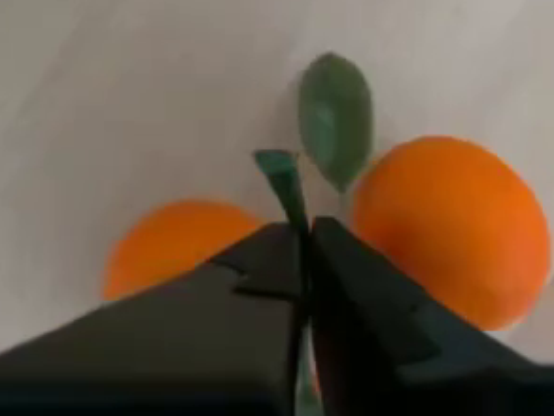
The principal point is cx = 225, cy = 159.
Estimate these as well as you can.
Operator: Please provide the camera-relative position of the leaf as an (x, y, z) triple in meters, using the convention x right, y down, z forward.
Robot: 0.028, -0.009, 0.144
